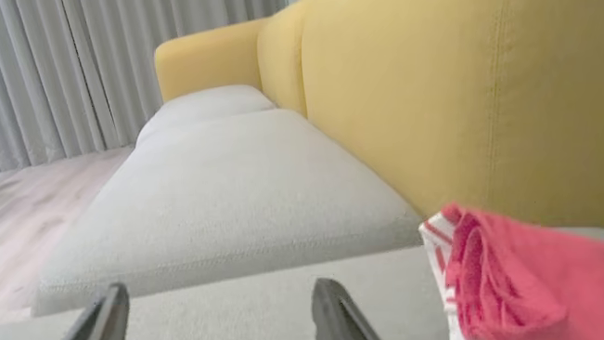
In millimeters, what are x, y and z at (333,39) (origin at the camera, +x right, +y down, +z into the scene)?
(64, -289, 1140)

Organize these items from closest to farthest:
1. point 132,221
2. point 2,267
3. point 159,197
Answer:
point 132,221 < point 159,197 < point 2,267

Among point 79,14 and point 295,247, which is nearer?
point 295,247

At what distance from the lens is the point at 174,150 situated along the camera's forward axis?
1.07m

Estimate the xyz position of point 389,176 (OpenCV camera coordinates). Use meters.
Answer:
(0.141, 0.013, 0.811)

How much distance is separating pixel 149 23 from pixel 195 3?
14.06 inches

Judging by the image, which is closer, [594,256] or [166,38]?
[594,256]

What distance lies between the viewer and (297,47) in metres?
1.63

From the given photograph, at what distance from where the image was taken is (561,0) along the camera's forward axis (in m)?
0.52

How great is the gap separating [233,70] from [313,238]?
230.1 cm

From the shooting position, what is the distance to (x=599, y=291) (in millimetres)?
198

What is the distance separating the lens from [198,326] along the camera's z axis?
0.33 meters

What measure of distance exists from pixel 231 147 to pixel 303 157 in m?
0.22

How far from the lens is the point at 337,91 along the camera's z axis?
3.732 ft

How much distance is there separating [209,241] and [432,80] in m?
0.35

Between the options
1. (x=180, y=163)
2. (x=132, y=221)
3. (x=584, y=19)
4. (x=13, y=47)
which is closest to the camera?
(x=584, y=19)

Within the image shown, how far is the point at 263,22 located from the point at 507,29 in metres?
2.34

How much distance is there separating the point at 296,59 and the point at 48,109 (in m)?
2.59

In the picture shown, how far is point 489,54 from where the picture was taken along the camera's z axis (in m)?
0.55

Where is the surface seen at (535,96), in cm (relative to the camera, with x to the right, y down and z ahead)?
(23.7, -7.2, 54.1)

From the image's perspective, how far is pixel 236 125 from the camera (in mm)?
1287

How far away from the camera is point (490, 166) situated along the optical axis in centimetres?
57.6

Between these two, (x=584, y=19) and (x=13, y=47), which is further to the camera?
(x=13, y=47)
